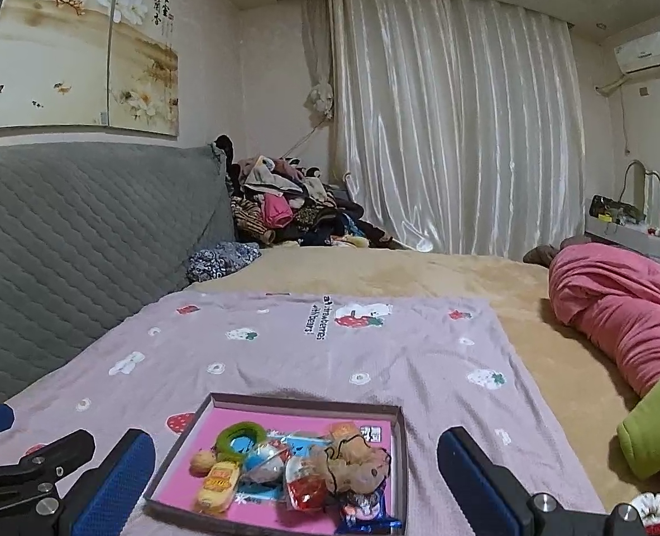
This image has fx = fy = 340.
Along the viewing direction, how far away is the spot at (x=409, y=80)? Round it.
233 centimetres
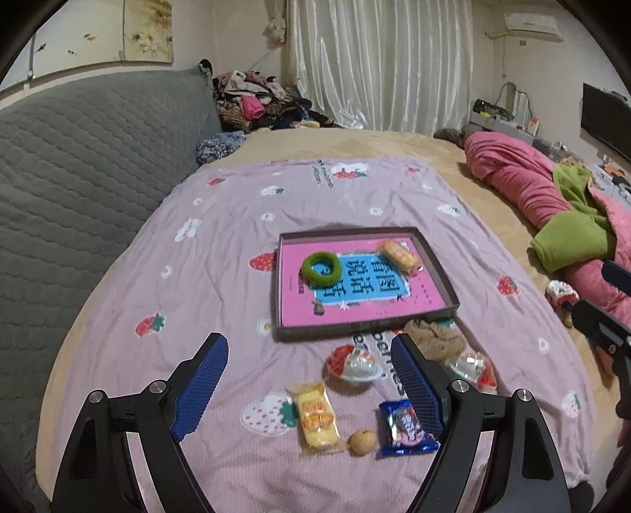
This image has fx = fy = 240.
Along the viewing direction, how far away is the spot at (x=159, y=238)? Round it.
54 centimetres
